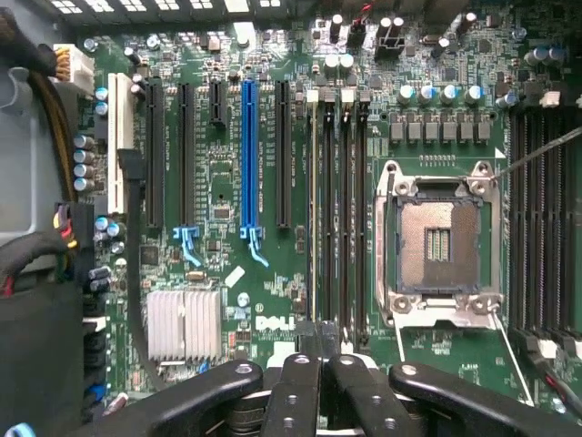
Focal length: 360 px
How far off is the green motherboard at (218, 182) from the long thin green ram stick at (314, 228) (m)?
0.068 meters
How far off is the spot at (201, 270) from the spot at (166, 404) (m)?
0.151 meters
How far off is the spot at (160, 421) from the spot at (483, 243) (m)?
0.209 meters
How far off is the spot at (236, 116) from the spot at (224, 113) (m)?
0.009 meters
Say whether the green motherboard at (218, 182) is located less than 0.5 meters from the camera that shot this. True or false?
True
